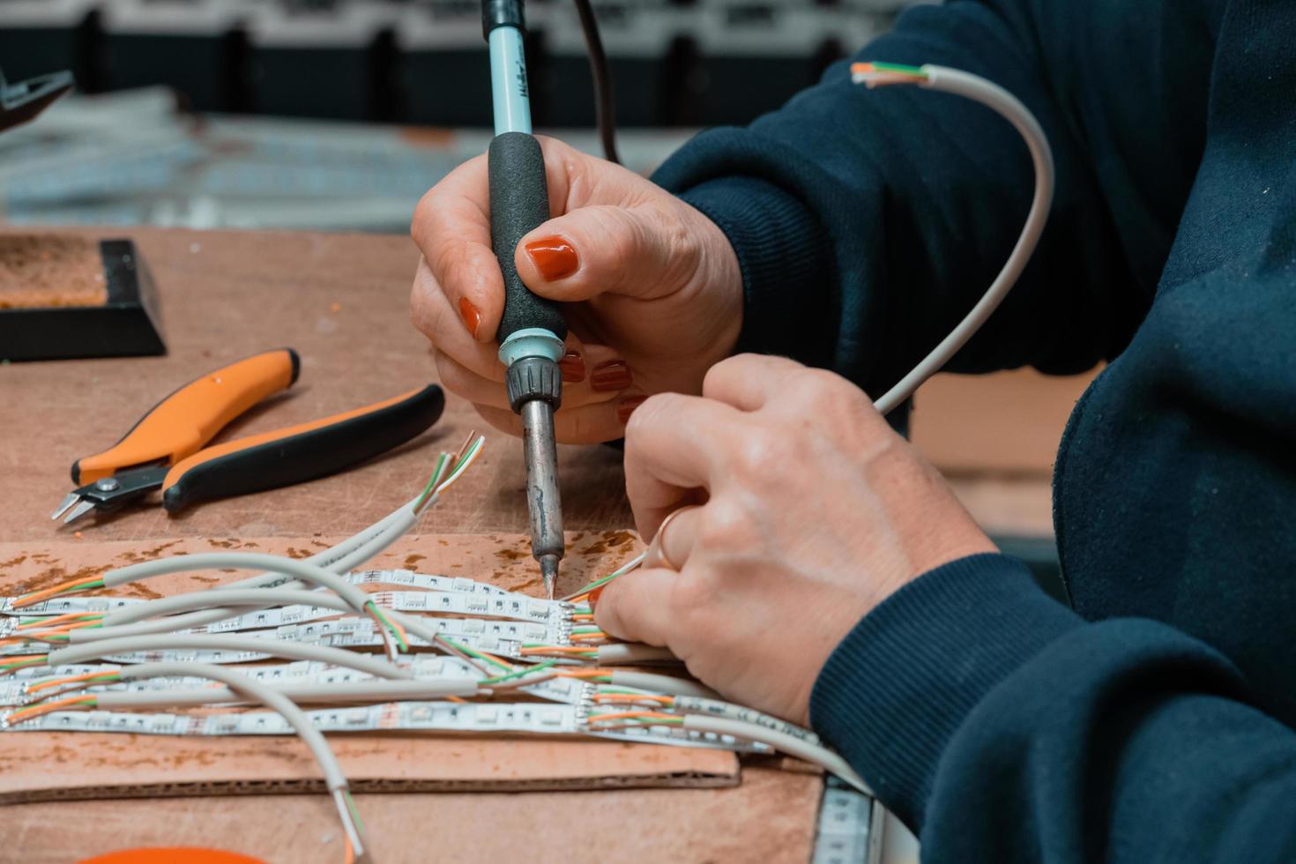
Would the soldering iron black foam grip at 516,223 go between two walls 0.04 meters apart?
yes
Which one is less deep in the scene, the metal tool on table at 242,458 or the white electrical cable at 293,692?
the white electrical cable
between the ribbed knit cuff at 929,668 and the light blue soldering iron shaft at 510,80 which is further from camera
the light blue soldering iron shaft
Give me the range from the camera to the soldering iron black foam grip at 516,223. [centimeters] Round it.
57 centimeters
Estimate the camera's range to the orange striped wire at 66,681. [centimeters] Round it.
48 centimeters
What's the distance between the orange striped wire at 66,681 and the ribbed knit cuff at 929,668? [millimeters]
231 millimeters
